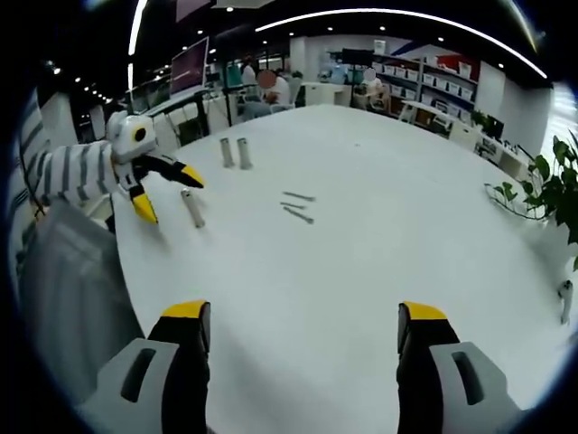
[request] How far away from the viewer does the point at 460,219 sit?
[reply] about 26.5 centimeters
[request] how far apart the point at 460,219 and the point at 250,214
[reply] about 37.6 centimeters
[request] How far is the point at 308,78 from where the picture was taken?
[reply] about 437.8 centimeters
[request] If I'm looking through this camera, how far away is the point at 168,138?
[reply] about 155.6 centimeters
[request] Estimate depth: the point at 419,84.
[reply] about 307.5 centimeters
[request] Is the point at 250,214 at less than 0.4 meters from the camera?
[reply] yes
